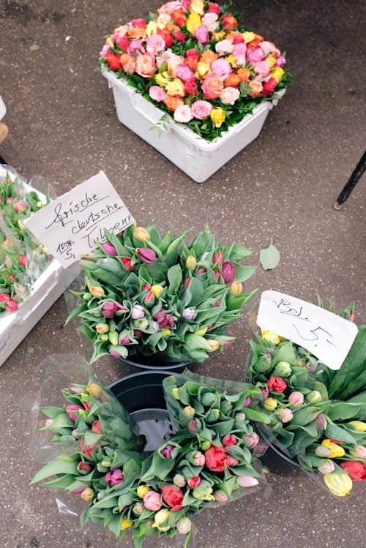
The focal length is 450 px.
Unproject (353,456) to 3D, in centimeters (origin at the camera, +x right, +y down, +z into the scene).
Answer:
(30, 32, 78)

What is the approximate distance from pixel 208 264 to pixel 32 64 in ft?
4.62

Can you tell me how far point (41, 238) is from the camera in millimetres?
871

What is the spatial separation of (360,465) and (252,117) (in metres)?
1.05

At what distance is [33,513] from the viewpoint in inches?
46.2

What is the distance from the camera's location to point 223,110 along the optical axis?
134cm

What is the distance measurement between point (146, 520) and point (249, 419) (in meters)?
0.24

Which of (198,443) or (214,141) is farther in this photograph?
(214,141)

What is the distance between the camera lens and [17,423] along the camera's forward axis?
126 cm

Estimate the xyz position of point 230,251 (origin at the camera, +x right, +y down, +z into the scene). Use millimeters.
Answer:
(99, -48, 946)

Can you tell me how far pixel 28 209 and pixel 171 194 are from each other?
0.58 metres

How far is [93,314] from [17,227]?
0.39 m

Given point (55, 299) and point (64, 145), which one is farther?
point (64, 145)

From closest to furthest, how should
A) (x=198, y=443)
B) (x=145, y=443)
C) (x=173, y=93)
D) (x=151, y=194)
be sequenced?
(x=198, y=443) < (x=145, y=443) < (x=173, y=93) < (x=151, y=194)

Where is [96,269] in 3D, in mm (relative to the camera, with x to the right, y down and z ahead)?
(-167, -8, 867)

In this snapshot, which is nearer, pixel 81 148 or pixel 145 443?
pixel 145 443

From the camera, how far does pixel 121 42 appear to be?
1382mm

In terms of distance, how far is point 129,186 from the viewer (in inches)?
62.8

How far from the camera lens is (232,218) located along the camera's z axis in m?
1.56

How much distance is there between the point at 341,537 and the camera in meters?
1.19

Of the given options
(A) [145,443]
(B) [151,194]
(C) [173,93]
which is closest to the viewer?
(A) [145,443]

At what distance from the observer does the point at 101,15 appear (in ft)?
6.35

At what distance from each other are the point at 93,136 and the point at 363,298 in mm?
1119
